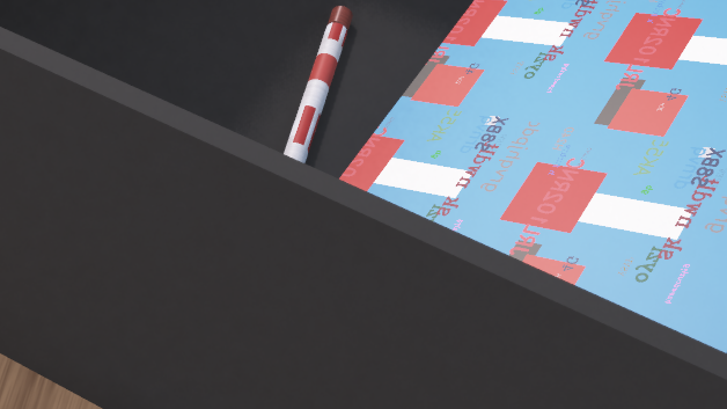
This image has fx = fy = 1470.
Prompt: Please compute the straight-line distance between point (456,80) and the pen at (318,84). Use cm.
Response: 8.8

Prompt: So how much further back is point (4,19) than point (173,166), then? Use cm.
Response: 31.7

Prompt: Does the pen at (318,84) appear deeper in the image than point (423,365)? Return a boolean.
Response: True

